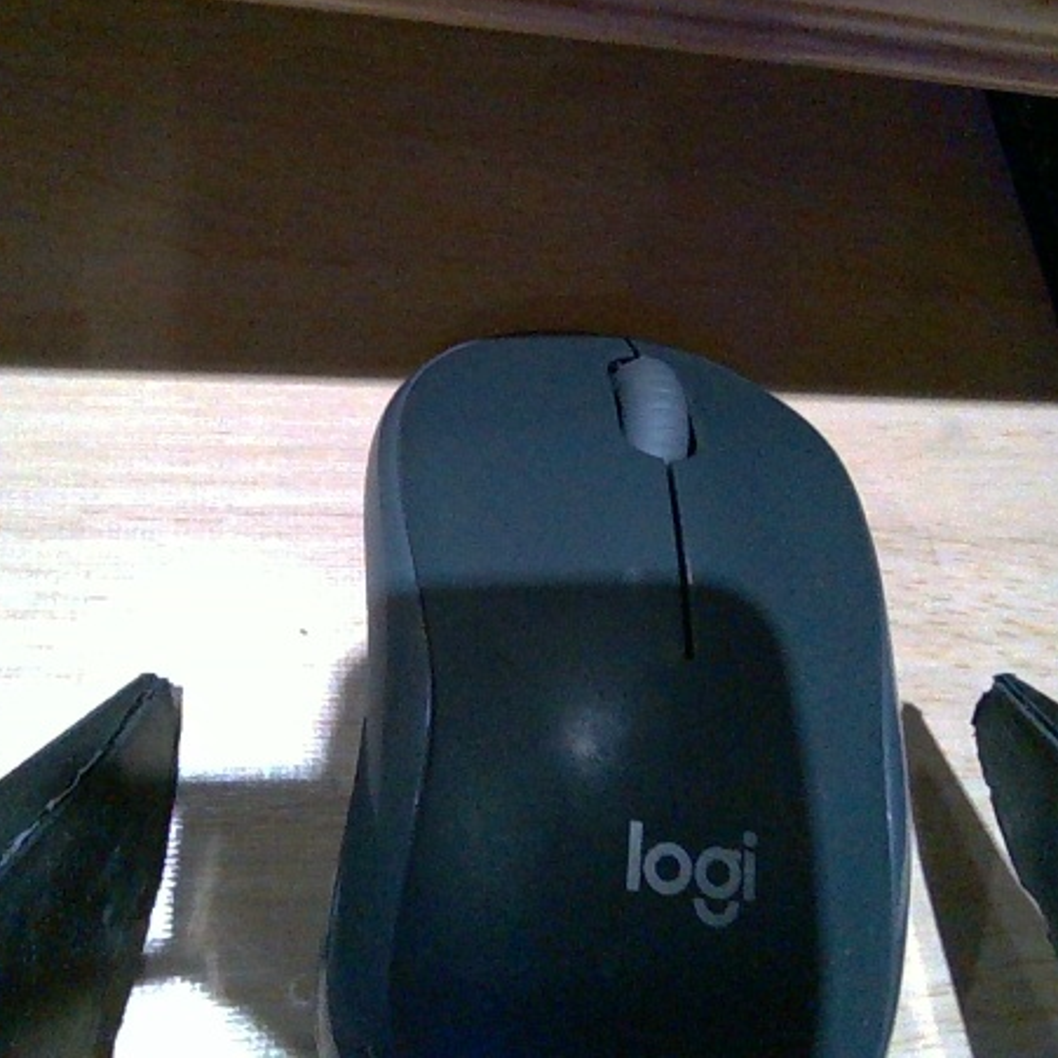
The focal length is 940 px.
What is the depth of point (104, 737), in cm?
8.6
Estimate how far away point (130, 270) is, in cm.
13.2
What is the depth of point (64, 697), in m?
0.109
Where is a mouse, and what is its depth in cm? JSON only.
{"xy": [627, 817], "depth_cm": 8.1}
